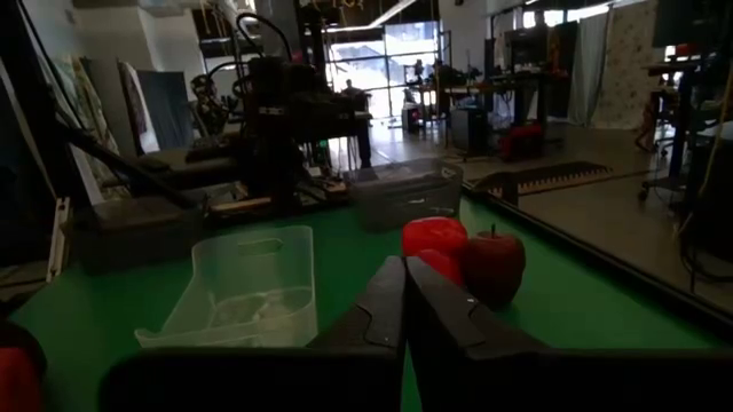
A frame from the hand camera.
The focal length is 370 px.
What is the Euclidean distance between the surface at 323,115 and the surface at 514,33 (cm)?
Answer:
485.0 centimeters.
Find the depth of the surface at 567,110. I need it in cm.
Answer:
535.3 centimeters.
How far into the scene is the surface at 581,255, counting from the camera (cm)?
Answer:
46.4 centimeters.
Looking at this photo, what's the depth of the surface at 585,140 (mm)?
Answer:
5010 millimeters.
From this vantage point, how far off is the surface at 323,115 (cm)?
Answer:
56.2 centimeters.
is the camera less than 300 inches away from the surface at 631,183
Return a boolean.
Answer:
True
